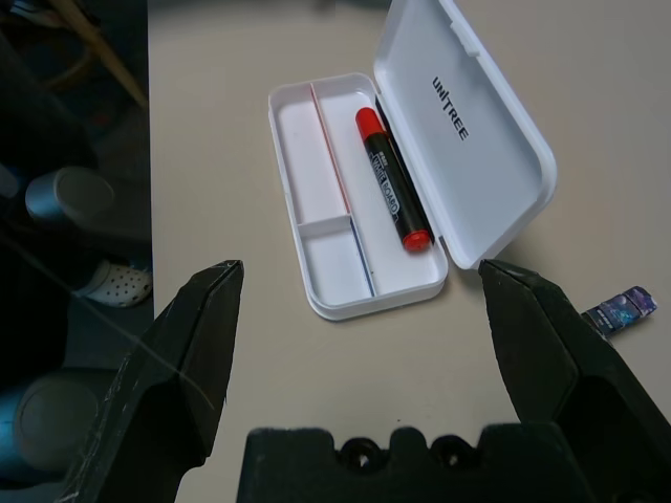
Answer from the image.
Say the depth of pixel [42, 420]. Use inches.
12.7
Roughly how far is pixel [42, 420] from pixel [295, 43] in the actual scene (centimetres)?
38.4
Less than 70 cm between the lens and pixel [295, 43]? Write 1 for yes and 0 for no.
1
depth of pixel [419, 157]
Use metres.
0.280
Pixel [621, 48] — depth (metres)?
0.353
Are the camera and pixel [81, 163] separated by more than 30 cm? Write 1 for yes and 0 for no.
1
